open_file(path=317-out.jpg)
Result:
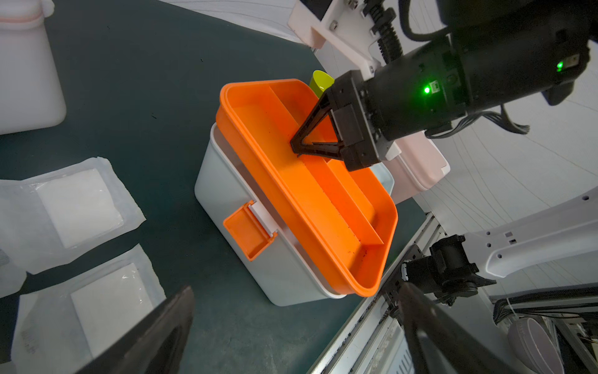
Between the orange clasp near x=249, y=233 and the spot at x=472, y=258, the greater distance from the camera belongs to the spot at x=472, y=258.
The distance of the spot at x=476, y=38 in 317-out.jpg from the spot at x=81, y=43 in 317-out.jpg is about 19.4 inches.
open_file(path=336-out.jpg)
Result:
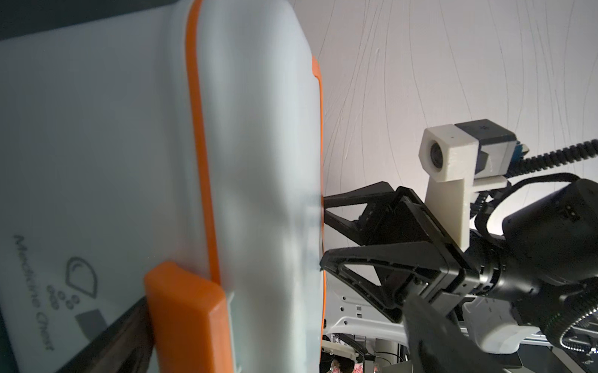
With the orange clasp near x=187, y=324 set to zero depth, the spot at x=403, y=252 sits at 4.7 inches.
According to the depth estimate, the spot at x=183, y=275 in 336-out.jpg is 3.4 inches from the camera.
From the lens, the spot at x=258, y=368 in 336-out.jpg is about 4.1 inches away.
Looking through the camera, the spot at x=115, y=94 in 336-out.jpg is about 3.0 inches away.
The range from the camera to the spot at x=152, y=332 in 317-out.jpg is 2.7 inches.
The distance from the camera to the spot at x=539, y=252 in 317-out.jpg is 11.3 inches.
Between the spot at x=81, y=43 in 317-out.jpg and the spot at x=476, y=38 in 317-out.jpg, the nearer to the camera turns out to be the spot at x=476, y=38 in 317-out.jpg.
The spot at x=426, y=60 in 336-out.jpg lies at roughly 23.9 inches from the camera.
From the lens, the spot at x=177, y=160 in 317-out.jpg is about 12.3 inches away.
